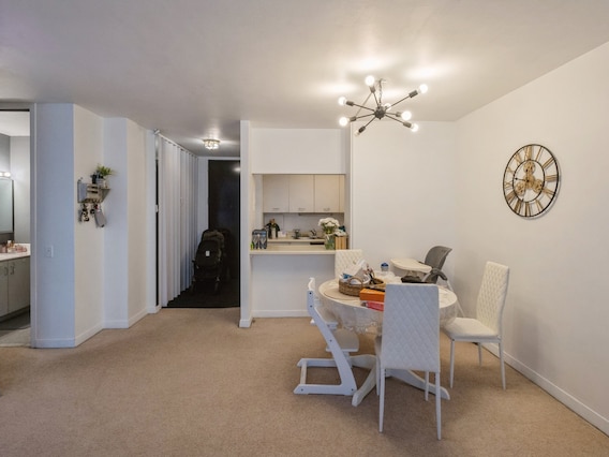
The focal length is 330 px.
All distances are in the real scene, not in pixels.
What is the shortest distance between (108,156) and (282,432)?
3.84 m

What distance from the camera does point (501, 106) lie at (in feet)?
11.4

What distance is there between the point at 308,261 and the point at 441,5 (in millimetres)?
3439

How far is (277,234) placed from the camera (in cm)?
635

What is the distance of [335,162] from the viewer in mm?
4721

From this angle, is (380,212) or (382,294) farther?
(380,212)

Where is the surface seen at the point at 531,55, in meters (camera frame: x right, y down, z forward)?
(1.72, -1.31, 2.56)

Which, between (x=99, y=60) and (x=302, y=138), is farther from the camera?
(x=302, y=138)

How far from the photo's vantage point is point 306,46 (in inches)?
95.0

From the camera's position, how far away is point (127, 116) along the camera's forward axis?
415cm

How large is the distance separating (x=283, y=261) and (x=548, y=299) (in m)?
3.06

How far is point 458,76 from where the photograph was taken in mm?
2970

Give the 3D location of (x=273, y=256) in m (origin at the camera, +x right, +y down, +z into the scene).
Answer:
(-0.44, 0.41, 4.79)

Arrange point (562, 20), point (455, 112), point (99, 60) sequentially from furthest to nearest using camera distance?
point (455, 112)
point (99, 60)
point (562, 20)

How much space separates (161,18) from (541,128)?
3.13 meters

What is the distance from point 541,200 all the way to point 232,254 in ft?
18.4

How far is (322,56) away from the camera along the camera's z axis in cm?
256

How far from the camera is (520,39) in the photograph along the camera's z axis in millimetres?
2315

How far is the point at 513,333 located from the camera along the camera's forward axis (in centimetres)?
326

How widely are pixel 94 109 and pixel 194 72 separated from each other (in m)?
1.84

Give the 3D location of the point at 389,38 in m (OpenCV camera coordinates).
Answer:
(0.58, -1.31, 2.30)

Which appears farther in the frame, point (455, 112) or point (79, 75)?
point (455, 112)

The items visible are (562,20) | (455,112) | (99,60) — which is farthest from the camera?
(455,112)
